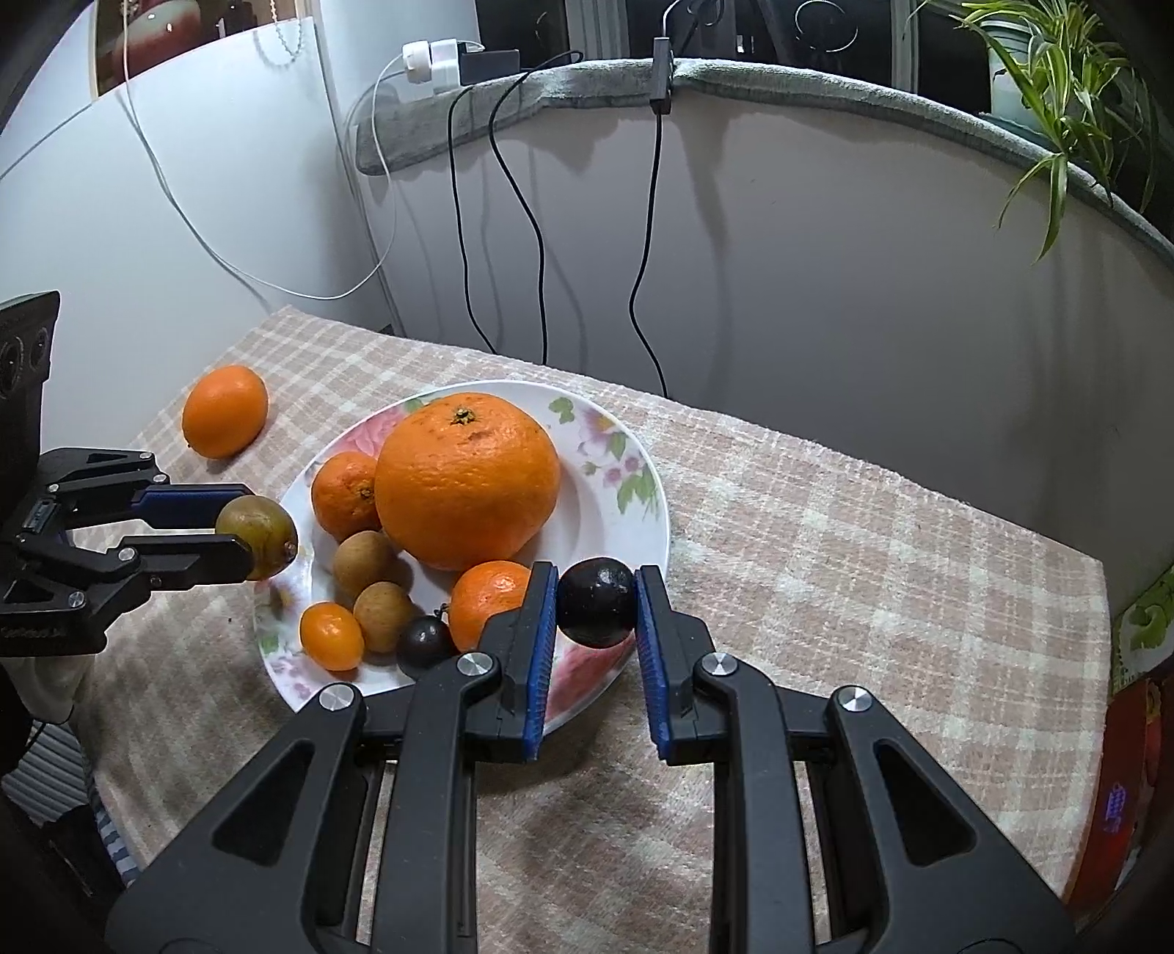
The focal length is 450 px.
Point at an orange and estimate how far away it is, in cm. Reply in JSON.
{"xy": [467, 475], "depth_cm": 15.0}
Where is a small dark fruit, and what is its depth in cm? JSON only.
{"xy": [596, 591], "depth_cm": 11.1}
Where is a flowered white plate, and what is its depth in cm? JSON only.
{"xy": [613, 511], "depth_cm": 17.7}
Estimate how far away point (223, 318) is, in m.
0.397
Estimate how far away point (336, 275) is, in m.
0.528
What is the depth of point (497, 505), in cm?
15.4
